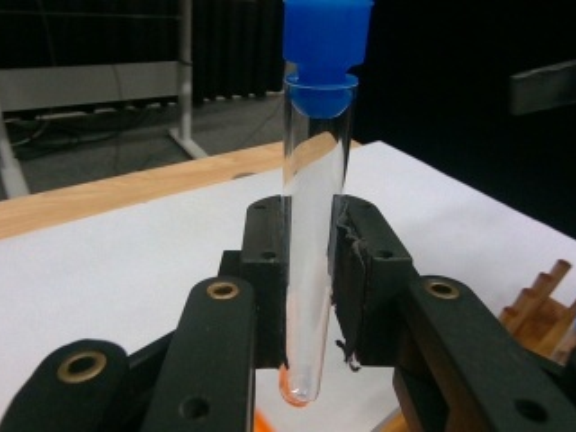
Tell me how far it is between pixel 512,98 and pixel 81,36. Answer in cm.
around 194.0 centimetres

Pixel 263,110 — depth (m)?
around 2.474 metres

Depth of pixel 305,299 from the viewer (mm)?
around 88 millimetres

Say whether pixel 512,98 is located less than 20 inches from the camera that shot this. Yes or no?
yes

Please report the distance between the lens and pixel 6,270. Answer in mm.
around 305 millimetres

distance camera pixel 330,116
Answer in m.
around 0.066 metres

